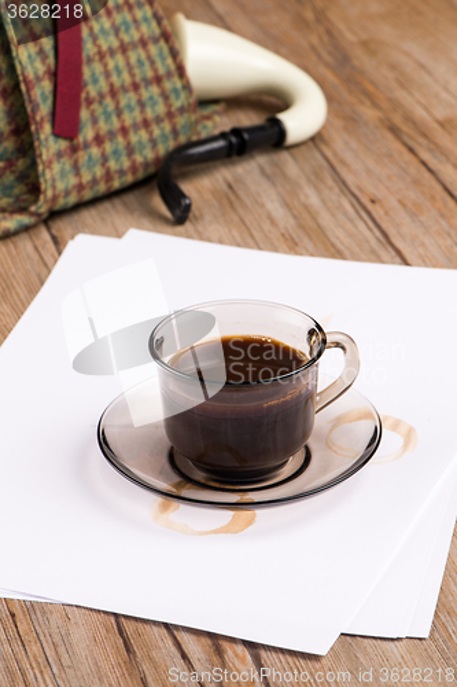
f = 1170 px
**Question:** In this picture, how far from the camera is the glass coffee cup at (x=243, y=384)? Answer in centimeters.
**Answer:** 53.5 cm

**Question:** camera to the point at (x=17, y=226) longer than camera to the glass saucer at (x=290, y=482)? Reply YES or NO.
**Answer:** YES

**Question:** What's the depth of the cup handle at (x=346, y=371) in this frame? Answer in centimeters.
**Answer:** 59.1 cm

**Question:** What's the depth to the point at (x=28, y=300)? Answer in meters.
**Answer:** 0.757 m

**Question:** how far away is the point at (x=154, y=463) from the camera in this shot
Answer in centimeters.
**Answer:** 58.0 cm

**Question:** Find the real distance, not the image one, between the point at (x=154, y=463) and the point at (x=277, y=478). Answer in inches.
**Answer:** 2.4 in

